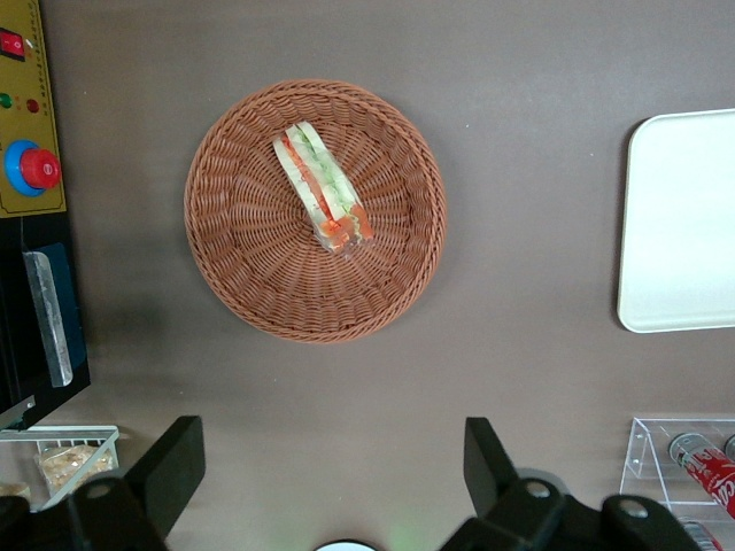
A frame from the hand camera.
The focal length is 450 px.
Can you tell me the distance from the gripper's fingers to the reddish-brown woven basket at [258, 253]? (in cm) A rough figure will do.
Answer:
42cm.
